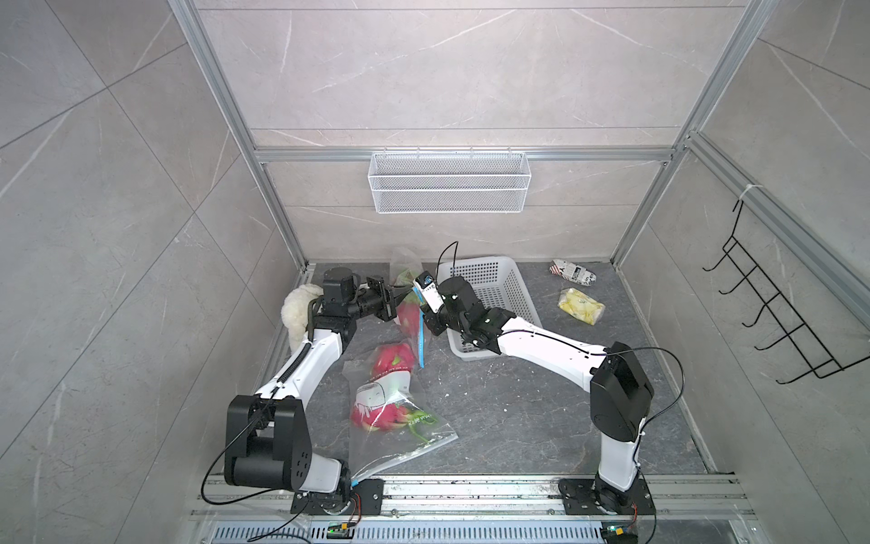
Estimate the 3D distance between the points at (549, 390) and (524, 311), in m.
0.23
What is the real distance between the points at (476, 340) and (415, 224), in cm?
63.2
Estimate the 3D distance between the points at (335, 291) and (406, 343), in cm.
33.4
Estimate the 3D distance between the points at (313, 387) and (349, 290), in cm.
21.4
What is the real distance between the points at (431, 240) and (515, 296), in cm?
36.9
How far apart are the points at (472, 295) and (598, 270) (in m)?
0.75
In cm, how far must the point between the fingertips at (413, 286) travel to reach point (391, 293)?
8.5
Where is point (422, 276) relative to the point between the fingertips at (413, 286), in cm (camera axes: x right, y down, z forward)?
2.8, -2.2, -8.5
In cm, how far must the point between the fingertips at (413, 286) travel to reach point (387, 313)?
10.4
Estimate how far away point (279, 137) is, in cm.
91.3
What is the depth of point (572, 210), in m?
1.10
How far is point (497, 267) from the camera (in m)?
1.11
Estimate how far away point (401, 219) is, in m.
1.13
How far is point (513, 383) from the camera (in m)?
0.93
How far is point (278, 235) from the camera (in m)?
1.12
